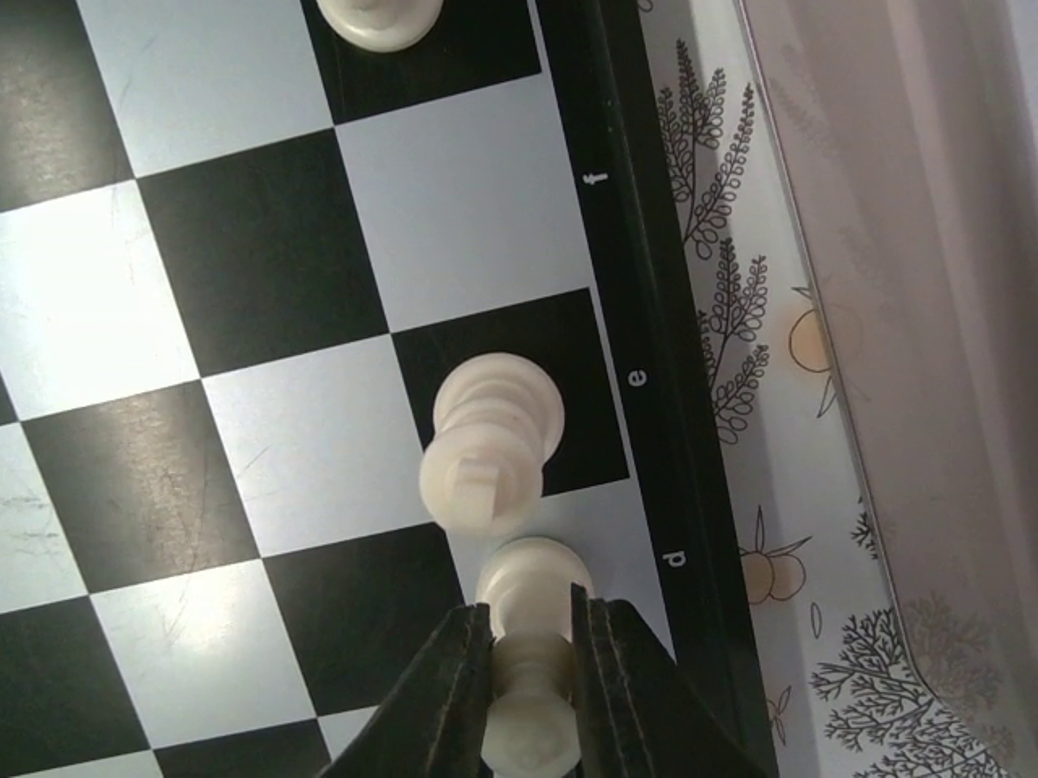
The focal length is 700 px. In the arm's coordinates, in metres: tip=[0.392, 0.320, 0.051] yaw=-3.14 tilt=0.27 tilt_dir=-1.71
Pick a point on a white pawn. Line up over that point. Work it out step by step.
White pawn: pixel (534, 568)
Going straight down, the gripper lands at: (544, 642)
Error right in the image: about -0.002 m
Error up in the image: about 0.003 m
Image right, in the arm's axes = (cos(yaw), sin(yaw)) = (cos(-3.14), sin(-3.14)) = (-1.000, -0.002)
Image up, in the arm's axes = (-sin(yaw), cos(yaw)) = (0.002, -1.000)
Move = error right * image right + error up * image up = -0.002 * (-1.000, -0.002) + 0.003 * (0.002, -1.000) = (0.002, -0.003) m
New position = tip + move = (0.392, 0.320) + (0.002, -0.003) = (0.394, 0.317) m
Length of the move = sqrt(0.002^2 + (-0.003)^2) = 0.004 m
Lined up before the move (within 0.02 m)? 0.004 < 0.02, so yes
